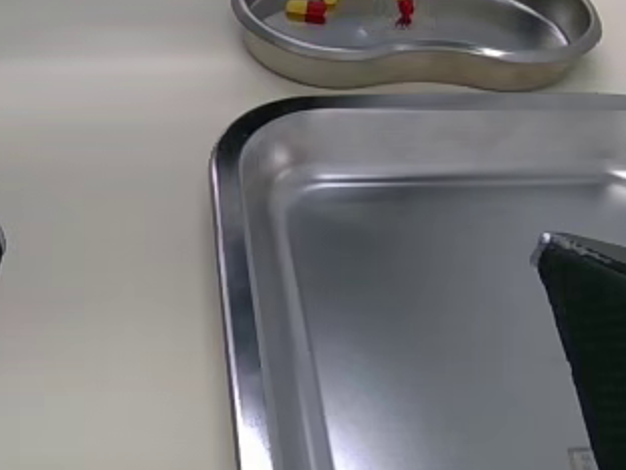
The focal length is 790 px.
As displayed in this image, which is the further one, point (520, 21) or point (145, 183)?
point (520, 21)

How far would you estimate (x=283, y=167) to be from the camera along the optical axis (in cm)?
30.6

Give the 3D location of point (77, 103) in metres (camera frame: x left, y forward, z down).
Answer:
(0.105, 0.334, -0.058)

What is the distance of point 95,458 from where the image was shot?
8.79 inches

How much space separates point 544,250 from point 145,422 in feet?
0.52

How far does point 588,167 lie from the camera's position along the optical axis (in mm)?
335

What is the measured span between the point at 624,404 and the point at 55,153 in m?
0.27

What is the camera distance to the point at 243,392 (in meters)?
0.22

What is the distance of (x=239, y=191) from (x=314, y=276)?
40mm

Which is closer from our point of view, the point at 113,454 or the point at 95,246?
the point at 113,454

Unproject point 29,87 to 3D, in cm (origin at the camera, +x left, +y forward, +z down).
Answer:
(12.9, 33.8, -6.6)

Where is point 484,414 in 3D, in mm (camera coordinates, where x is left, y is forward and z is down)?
(-52, 250, 55)

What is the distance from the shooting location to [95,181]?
0.988 feet

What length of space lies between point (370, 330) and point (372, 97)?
10.0 centimetres

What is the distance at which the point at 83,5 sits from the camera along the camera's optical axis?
0.39 metres

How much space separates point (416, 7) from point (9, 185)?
232 millimetres

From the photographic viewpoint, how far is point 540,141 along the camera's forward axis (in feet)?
1.07

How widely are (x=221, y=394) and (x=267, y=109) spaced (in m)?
0.12

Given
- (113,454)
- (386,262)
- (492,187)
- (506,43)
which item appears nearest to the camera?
(113,454)

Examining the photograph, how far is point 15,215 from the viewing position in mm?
285

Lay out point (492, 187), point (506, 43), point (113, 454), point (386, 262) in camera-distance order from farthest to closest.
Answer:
point (506, 43) > point (492, 187) > point (386, 262) > point (113, 454)

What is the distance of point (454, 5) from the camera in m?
0.42
